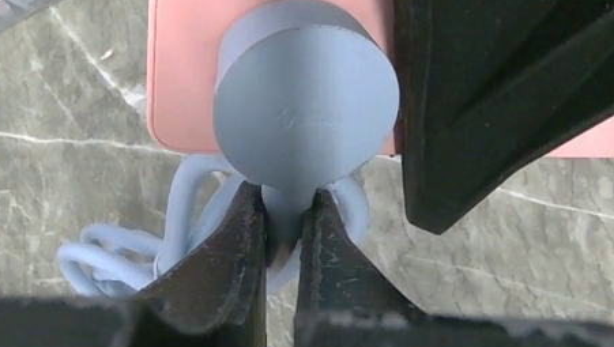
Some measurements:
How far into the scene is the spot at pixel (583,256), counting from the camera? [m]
about 0.265 meters
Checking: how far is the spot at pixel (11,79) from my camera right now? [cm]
about 33.6 centimeters
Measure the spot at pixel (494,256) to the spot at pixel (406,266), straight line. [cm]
about 4.1 centimeters
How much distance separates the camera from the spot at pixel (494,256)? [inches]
about 10.8 inches
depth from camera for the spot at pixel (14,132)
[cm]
about 33.3 centimeters
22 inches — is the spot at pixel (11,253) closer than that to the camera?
yes
